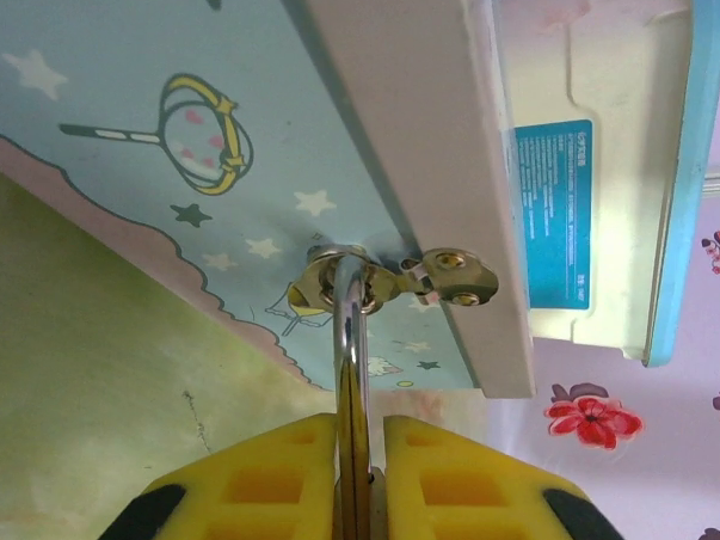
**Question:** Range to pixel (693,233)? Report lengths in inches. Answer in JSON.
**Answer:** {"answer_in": 13}

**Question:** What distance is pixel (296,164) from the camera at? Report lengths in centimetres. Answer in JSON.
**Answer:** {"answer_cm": 6}

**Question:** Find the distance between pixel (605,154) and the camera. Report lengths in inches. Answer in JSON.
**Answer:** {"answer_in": 13}

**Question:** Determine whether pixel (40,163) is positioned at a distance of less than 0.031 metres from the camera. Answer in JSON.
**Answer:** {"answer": false}

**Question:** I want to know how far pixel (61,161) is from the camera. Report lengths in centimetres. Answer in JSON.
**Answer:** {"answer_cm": 7}

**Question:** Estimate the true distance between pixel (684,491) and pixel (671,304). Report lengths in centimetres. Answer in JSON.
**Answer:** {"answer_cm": 36}

